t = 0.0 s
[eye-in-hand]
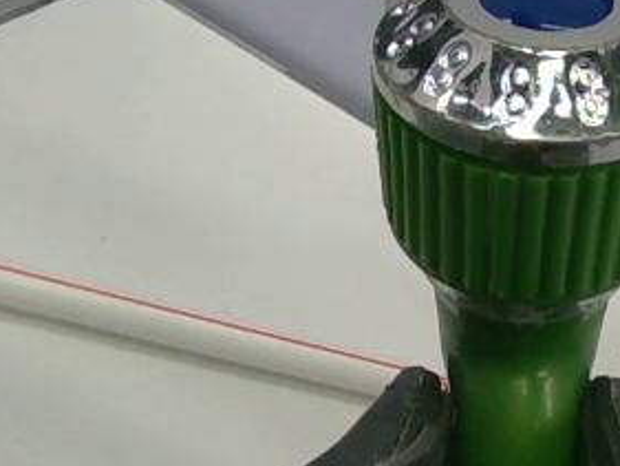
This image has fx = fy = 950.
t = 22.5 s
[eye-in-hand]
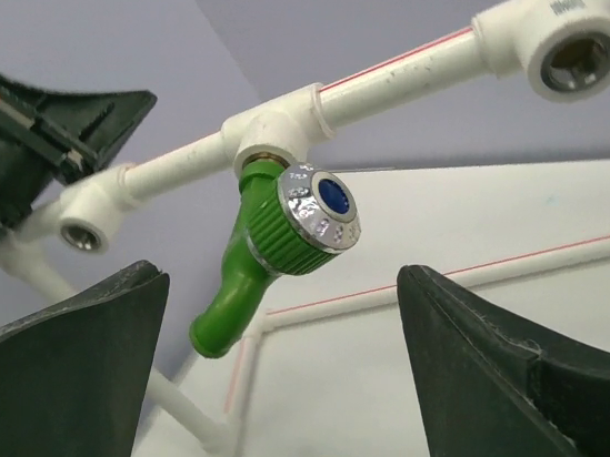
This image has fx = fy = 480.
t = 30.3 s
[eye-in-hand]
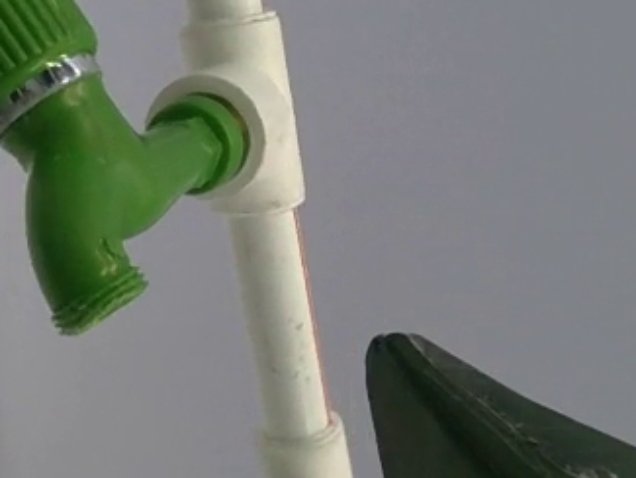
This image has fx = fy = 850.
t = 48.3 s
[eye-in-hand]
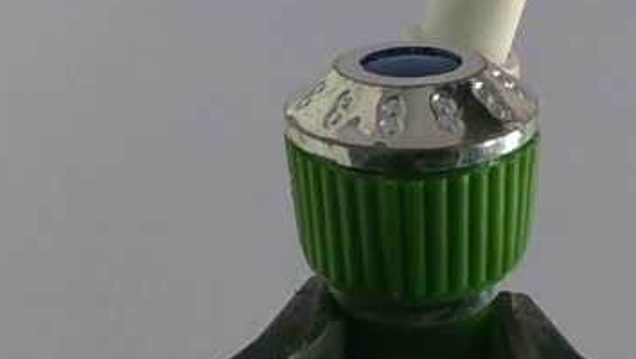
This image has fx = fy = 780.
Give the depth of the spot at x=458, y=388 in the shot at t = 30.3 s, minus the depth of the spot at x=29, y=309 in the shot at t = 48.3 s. -55.5 cm
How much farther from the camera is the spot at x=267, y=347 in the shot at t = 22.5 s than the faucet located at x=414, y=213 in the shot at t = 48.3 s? 59.3 cm
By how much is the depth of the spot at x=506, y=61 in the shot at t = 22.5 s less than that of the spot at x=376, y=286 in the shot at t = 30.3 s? 45.6 cm
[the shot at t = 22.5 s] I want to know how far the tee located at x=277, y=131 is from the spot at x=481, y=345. 18.2 cm
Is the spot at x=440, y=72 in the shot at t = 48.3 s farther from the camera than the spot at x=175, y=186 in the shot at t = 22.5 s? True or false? False
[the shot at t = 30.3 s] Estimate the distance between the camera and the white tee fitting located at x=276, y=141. 25.3 cm
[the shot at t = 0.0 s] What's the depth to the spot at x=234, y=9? 83.2 cm
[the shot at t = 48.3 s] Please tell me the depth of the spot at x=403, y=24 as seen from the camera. 62.2 cm
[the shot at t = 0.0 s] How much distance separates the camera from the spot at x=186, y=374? 58.4 cm
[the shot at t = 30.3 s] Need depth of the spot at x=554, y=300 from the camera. 65.2 cm
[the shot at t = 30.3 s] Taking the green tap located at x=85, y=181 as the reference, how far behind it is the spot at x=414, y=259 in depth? 50.7 cm
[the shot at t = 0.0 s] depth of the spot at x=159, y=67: 78.4 cm
